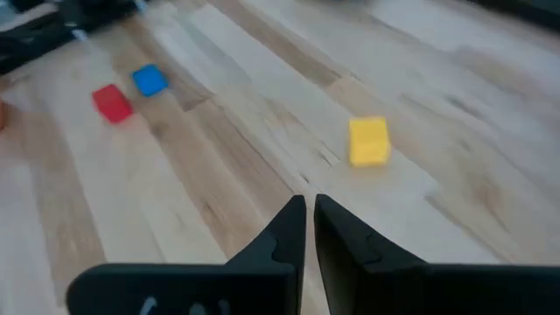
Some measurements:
Q: Packing a shelf left to right in the order shown in the photo, does the blue cube seen at (x=150, y=79) go in before or after the yellow cube seen at (x=368, y=141)?
A: Before
Q: To nest the yellow cube seen at (x=368, y=141) onto the blue cube seen at (x=150, y=79), which horizontal direction must the yellow cube seen at (x=368, y=141) move as the camera sees it: right or left?
A: Left
Q: If you cropped rows off the bottom of the photo one at a time, which of the blue cube seen at (x=150, y=79) or the yellow cube seen at (x=368, y=141) would disappear first?
A: The yellow cube
Q: If a photographer sorted just the yellow cube seen at (x=368, y=141) and the blue cube seen at (x=150, y=79) into near and far layers, would the blue cube seen at (x=150, y=79) go in the background or the foreground?
A: The background
Q: Which is nearer to bumping into the bottom border of the picture: the blue cube seen at (x=150, y=79) or the yellow cube seen at (x=368, y=141)?
A: The yellow cube
